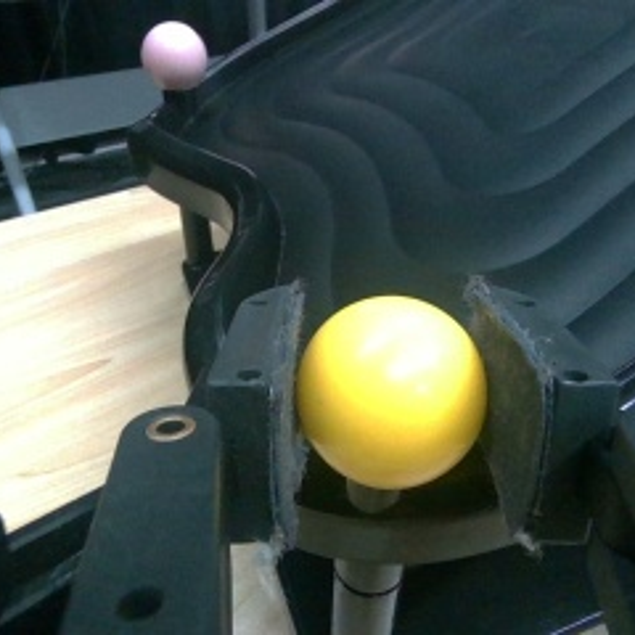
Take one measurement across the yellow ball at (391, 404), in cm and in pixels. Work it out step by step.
True size ≈ 2.9 cm
Edge pixels: (391, 297), (391, 488)
Apparent size = 488 − 297 = 191 px
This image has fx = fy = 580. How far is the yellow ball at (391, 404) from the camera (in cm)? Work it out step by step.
Depth = focal length × true size ÷ apparent size = 580 × 2.9 ÷ 191 = 8.8 cm
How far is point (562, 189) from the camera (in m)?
0.16
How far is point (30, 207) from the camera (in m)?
1.54
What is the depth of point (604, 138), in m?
0.17
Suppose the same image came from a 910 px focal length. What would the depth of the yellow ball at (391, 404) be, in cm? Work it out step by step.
Depth = focal length × true size ÷ apparent size = 910 × 2.9 ÷ 191 = 13.8 cm
